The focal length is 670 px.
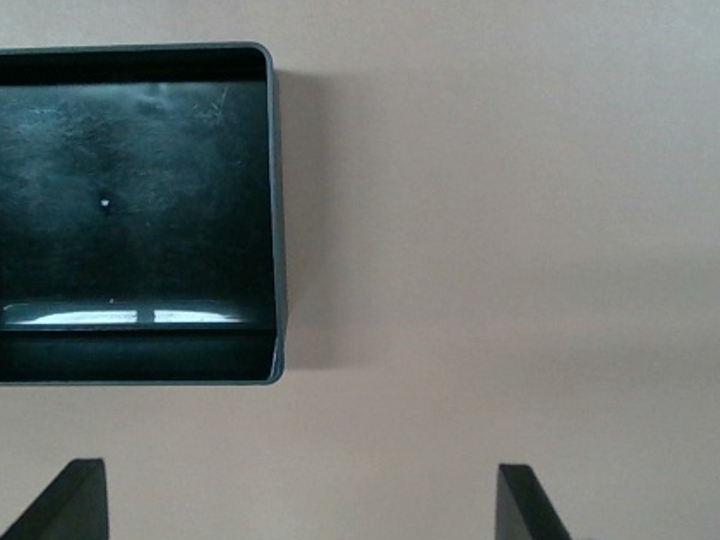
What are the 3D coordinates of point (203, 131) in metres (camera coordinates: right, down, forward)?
(-0.131, -0.116, 0.548)

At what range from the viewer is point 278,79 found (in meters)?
0.54

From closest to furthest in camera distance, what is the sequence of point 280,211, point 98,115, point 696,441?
point 280,211 < point 98,115 < point 696,441

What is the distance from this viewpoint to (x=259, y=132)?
54.8 centimetres

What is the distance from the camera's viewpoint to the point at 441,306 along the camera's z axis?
581 mm

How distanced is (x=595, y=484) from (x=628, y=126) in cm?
32.5

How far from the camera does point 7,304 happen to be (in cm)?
58.6

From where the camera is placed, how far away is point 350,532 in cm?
63.3

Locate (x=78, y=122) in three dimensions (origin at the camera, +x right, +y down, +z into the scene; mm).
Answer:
(-237, -124, 548)

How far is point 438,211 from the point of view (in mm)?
562

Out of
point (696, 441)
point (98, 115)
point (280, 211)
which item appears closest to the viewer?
point (280, 211)

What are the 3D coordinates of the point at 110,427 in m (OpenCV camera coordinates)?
(-0.229, 0.145, 0.612)

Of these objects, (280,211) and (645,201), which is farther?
(645,201)

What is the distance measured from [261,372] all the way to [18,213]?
0.26 metres

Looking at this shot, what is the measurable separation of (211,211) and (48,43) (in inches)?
7.54

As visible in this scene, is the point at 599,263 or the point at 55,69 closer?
the point at 55,69

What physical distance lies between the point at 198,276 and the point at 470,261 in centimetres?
23.6

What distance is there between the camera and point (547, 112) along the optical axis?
0.54 meters

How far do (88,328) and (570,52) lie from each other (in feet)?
1.56

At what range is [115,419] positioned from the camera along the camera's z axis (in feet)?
2.00

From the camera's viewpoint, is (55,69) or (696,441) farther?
(696,441)

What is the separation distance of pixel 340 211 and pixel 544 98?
19.3 centimetres

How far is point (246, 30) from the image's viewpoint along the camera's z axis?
530mm
